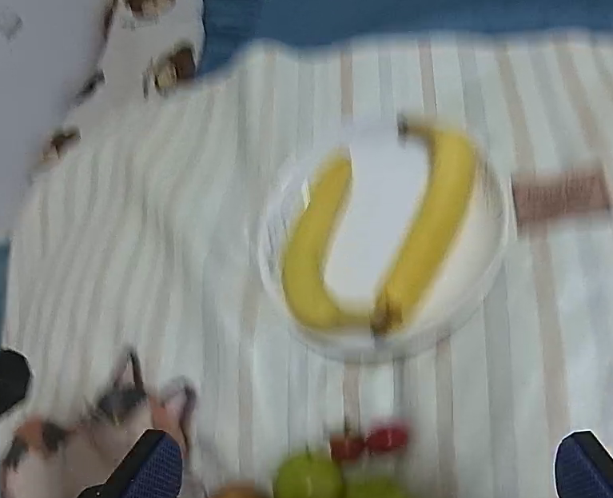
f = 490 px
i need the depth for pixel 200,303 Close to 41.9 cm.
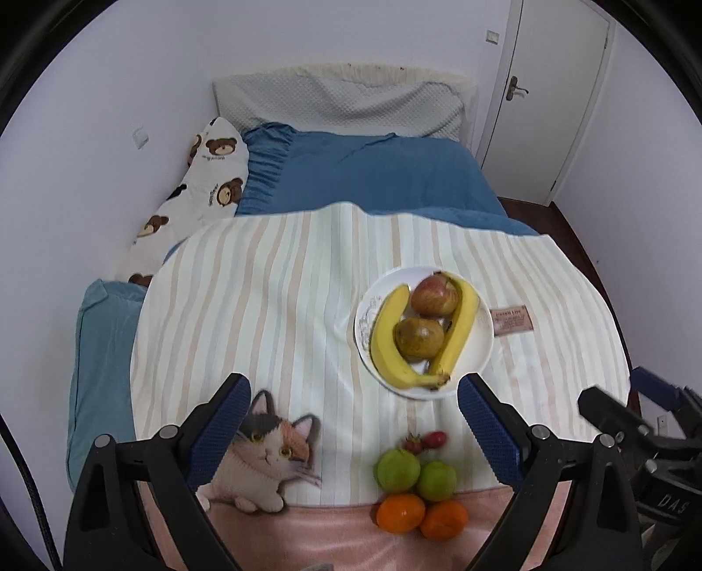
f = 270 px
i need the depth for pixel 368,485 Close to 27.8 cm.
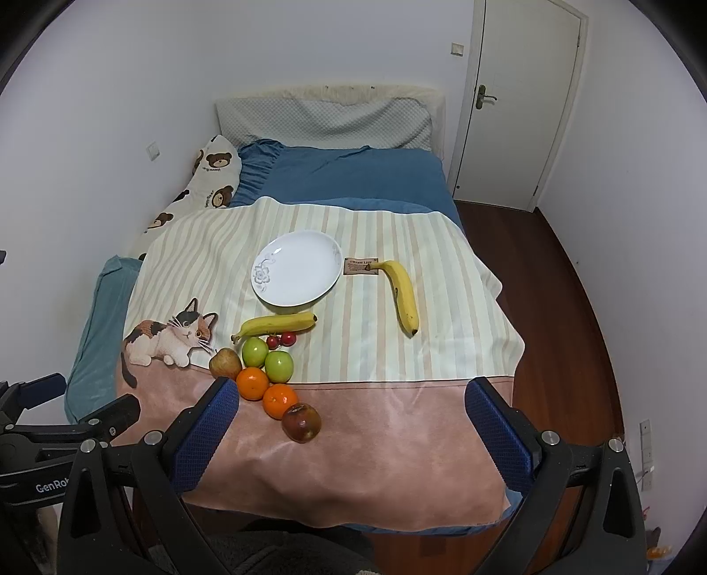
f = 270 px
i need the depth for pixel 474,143 Close to 165.7 cm.
